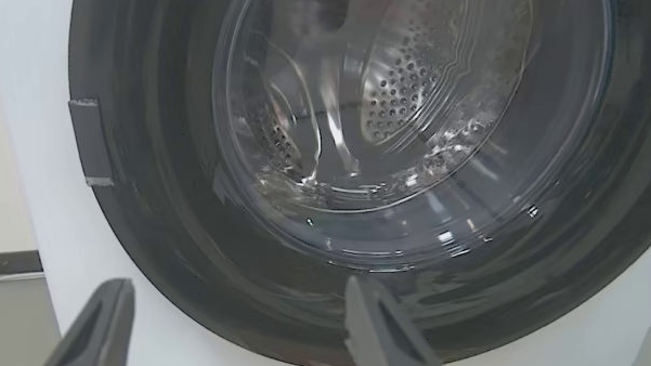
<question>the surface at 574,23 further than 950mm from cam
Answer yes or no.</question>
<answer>No</answer>
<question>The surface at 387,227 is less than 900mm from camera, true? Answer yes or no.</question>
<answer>Yes</answer>
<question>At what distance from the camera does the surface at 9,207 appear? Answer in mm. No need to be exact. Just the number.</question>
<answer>967</answer>
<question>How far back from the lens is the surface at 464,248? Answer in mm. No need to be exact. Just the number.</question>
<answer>498</answer>
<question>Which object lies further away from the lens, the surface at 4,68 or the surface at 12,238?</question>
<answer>surface at 12,238</answer>
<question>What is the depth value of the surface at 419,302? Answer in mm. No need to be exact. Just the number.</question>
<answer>492</answer>
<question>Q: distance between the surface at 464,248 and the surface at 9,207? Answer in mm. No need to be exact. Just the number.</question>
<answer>882</answer>
